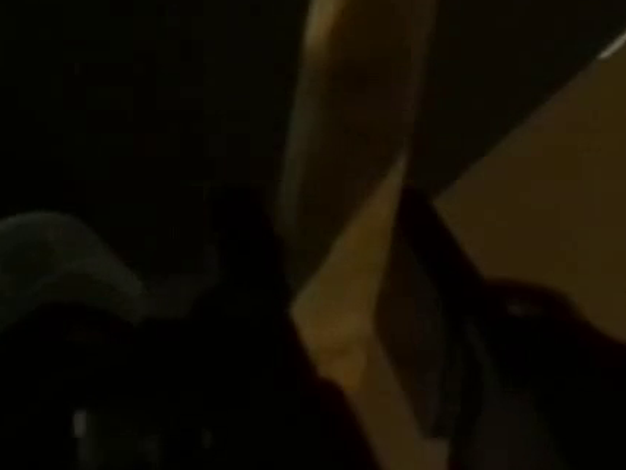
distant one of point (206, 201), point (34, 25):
Point (206, 201)
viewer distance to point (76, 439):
5 in
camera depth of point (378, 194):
6 in
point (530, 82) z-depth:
20 in
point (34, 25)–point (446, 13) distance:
7 in
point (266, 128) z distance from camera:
17 in
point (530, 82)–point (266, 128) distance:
6 in
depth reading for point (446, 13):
17 in
